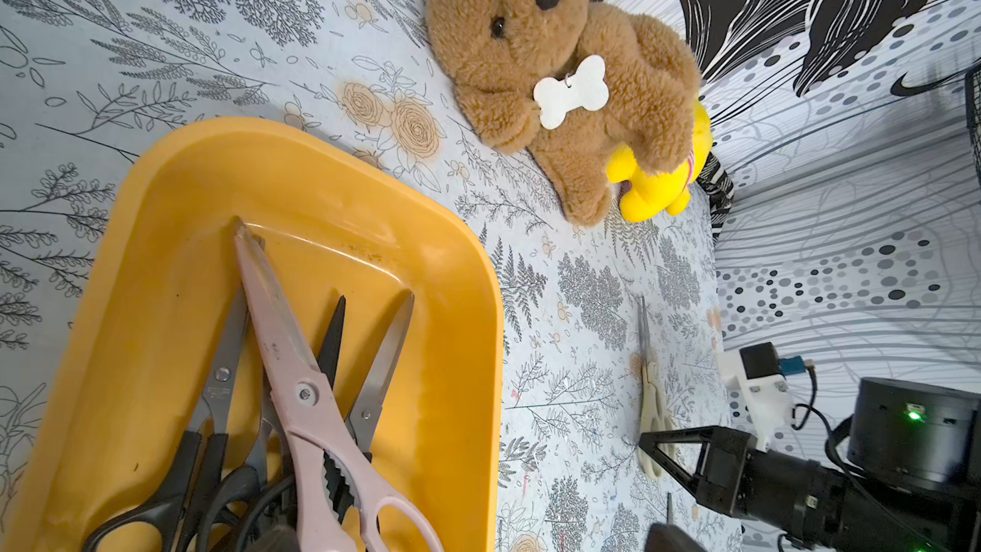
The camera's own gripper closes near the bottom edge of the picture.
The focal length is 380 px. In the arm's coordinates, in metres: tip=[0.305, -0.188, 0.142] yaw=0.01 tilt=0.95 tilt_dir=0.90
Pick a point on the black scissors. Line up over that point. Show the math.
Black scissors: at (175, 502)
Going straight down, the gripper lands at: (321, 488)
Gap right in the picture ≈ -0.050 m
Gap up in the picture ≈ -0.002 m
Picture right, in the arm's axes = (cos(yaw), sin(yaw)) = (cos(0.01), sin(0.01)) = (1.000, 0.010)
Picture up, in the arm's axes = (-sin(yaw), cos(yaw)) = (-0.010, 1.000)
Move = gap right · picture right + gap up · picture up = -0.050 · (1.000, 0.010) + (-0.002) · (-0.010, 1.000) = (-0.050, -0.003) m
Target = tip + move = (0.305, -0.188) + (-0.050, -0.003) = (0.255, -0.191) m
Length of the move = √((-0.050)² + (-0.003)²) = 0.050 m
Lined up already (within 0.02 m)? 0.050 ≥ 0.02, so no
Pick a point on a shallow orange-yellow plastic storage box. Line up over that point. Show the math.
Shallow orange-yellow plastic storage box: at (360, 240)
Going straight down, the gripper lands at: (321, 488)
Gap right in the picture ≈ 0.020 m
Gap up in the picture ≈ 0.122 m
Picture right, in the arm's axes = (cos(yaw), sin(yaw)) = (cos(0.01), sin(0.01)) = (1.000, 0.010)
Picture up, in the arm's axes = (-sin(yaw), cos(yaw)) = (-0.010, 1.000)
Move = gap right · picture right + gap up · picture up = 0.020 · (1.000, 0.010) + 0.122 · (-0.010, 1.000) = (0.019, 0.122) m
Target = tip + move = (0.305, -0.188) + (0.019, 0.122) = (0.324, -0.066) m
Length of the move = √(0.019² + 0.122²) = 0.123 m
Lined up already (within 0.02 m)? 0.123 ≥ 0.02, so no
